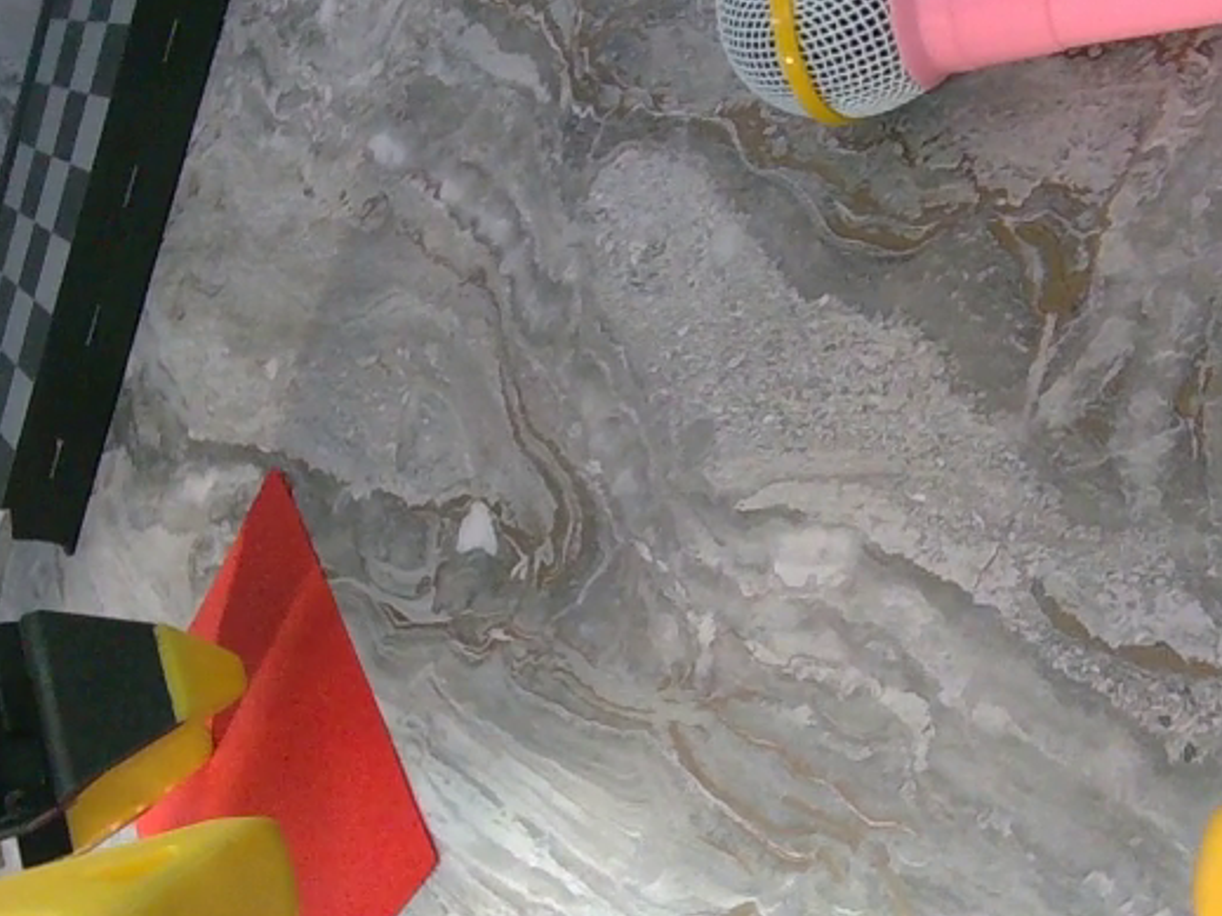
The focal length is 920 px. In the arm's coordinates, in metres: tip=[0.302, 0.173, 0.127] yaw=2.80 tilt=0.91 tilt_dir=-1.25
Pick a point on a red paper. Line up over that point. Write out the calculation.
Red paper: at (304, 757)
Going straight down, the gripper lands at: (1097, 787)
Error right in the image ≈ -0.300 m
Error up in the image ≈ 0.003 m
Image right, in the arm's axes = (cos(yaw), sin(yaw)) = (cos(2.80), sin(2.80)) = (-0.942, 0.335)
Image up, in the arm's axes = (-sin(yaw), cos(yaw)) = (-0.335, -0.942)
Move = error right × image right + error up × image up = -0.300 × (-0.942, 0.335) + 0.003 × (-0.335, -0.942) = (0.282, -0.103) m
Goal = tip + move = (0.302, 0.173) + (0.282, -0.103) = (0.584, 0.070) m
Distance to move = √(0.282² + (-0.103)²) = 0.300 m
Lined up to begin with (within 0.02 m)? 0.300 ≥ 0.02, so no
